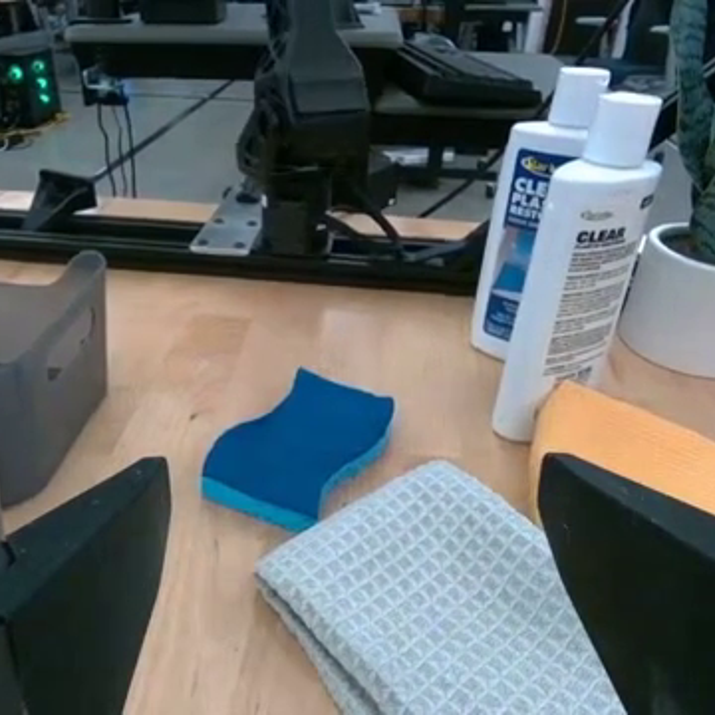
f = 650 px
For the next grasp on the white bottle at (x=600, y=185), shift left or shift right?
Right.

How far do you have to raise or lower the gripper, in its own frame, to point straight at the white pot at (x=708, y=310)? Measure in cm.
Down 5.0 cm.

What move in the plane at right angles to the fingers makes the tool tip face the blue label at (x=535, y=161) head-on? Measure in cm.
Right 12.9 cm, then up 3.9 cm.

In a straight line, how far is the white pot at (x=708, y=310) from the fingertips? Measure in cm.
Approximately 38.8 cm.

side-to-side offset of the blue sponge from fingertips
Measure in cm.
Left 1.7 cm.

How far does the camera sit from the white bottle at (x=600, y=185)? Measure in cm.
Approximately 28.6 cm.

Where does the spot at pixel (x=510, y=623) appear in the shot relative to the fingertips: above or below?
Below.

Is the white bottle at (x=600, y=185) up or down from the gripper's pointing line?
Up.

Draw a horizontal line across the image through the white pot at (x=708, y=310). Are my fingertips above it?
No.

